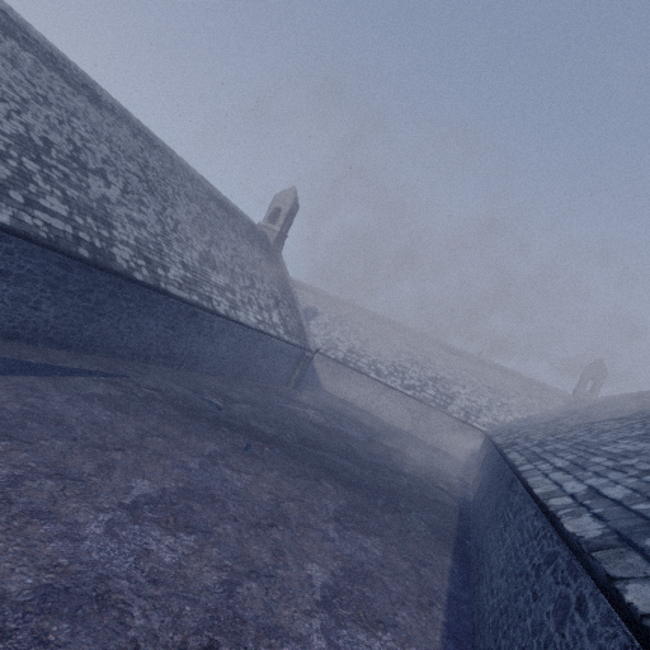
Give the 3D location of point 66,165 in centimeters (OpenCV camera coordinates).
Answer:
(-799, -489, 1335)

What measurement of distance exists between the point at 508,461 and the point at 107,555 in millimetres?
9587

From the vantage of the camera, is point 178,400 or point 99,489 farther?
point 178,400

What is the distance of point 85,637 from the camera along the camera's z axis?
3883 mm

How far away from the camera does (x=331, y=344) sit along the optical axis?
3849 centimetres

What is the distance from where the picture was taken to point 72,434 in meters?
7.80

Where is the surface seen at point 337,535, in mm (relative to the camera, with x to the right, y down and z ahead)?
(268, 4505, 8430)

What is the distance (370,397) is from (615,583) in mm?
32865

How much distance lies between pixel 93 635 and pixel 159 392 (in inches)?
373

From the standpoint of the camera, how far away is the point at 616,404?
2110 cm

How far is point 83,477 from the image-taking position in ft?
21.4

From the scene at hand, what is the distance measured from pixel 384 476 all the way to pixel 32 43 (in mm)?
19467

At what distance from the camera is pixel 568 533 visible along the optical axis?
13.1 feet

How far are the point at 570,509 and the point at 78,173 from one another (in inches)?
620

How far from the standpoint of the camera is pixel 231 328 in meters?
19.7

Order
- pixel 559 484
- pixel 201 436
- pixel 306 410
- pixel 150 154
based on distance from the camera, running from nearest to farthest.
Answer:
pixel 559 484, pixel 201 436, pixel 150 154, pixel 306 410

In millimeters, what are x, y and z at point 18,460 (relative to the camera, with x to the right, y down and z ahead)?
(-4616, 2065, 6279)

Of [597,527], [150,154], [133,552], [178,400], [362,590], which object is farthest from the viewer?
[150,154]

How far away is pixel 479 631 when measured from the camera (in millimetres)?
6389

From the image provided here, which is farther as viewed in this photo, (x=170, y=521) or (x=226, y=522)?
(x=226, y=522)

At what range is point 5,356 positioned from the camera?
10278 millimetres

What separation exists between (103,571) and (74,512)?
1.23 metres

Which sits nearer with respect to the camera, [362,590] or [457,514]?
[362,590]
